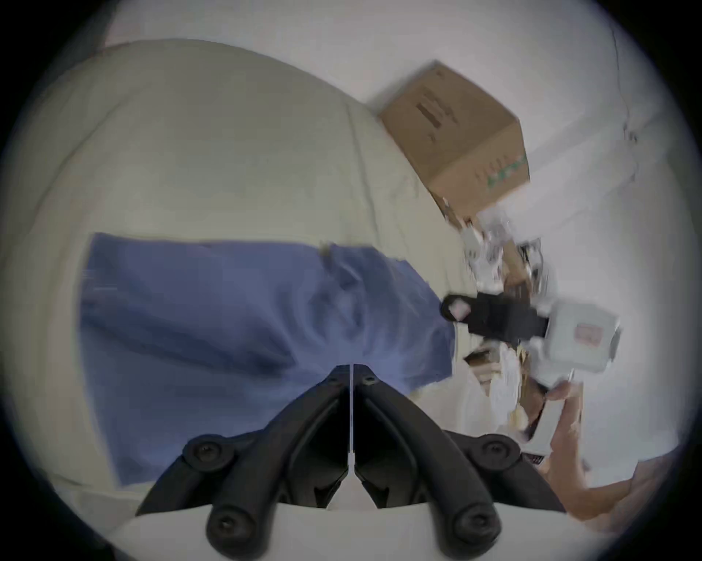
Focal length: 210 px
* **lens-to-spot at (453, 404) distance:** 29 centimetres
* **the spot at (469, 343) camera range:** 44 centimetres
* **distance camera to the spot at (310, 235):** 23 centimetres
